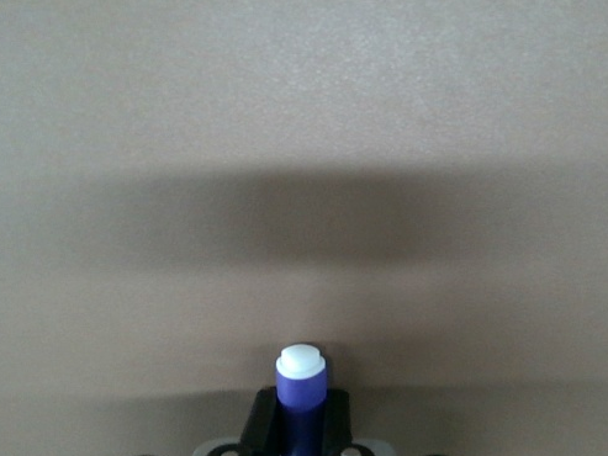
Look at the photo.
**What's the depth of the purple pen at pixel x=299, y=388 in this frame? I need it in centimeters.**
14.1 centimeters

**Find the distance between the spot at pixel x=30, y=452 and the camera. I need it in centimeters.**
17.1 centimeters

**Distance of the spot at pixel x=194, y=309 from the lens? I need it in centimeters.**
15.4 centimeters

**Estimate the camera's range to the spot at pixel x=444, y=114. I need it in centimeters.**
13.4 centimeters

**What's the distance to the spot at pixel x=490, y=364 from the camera position? I need it in centimeters.**
14.6 centimeters

**The spot at pixel x=241, y=419 closer than 9 centimeters to the lens?**
No

**how far between the purple pen at pixel x=299, y=388 and the spot at pixel x=194, y=309
I need it in centimeters.**
4.2 centimeters

**Let me know the depth of the spot at pixel x=328, y=54. I need it in centimeters.**
13.5 centimeters

